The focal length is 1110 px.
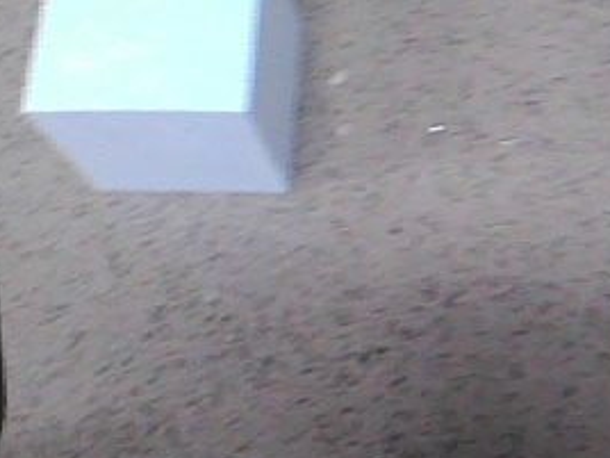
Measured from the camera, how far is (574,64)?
0.345 metres

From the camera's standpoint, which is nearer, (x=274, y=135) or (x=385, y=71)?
(x=274, y=135)

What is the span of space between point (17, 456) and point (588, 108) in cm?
19.4

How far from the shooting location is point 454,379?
0.320m

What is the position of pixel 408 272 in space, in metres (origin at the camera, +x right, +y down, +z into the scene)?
(0.030, 0.013, 0.332)

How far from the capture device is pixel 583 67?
0.344m

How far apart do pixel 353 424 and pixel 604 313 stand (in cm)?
7.7

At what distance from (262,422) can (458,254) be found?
0.073 meters

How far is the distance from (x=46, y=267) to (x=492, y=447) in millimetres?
142

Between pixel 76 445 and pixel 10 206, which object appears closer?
pixel 76 445

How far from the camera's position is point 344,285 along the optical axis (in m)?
0.334

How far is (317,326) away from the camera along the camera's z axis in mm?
331

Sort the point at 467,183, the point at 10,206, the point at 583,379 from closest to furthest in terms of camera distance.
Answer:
the point at 583,379, the point at 467,183, the point at 10,206

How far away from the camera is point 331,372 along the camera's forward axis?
326 mm

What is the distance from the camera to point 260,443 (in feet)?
1.061

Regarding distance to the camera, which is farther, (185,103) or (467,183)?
(467,183)

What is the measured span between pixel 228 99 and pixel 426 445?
0.357ft

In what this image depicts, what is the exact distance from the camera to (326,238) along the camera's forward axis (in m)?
0.339

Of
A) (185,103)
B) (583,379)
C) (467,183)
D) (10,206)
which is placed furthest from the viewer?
(10,206)

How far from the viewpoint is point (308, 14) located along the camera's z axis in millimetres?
366

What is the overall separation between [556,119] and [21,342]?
0.173 metres

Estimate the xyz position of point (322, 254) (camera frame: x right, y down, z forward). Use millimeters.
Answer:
(5, 7, 338)

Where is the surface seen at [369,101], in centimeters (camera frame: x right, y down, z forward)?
(2.0, -4.0, 35.2)
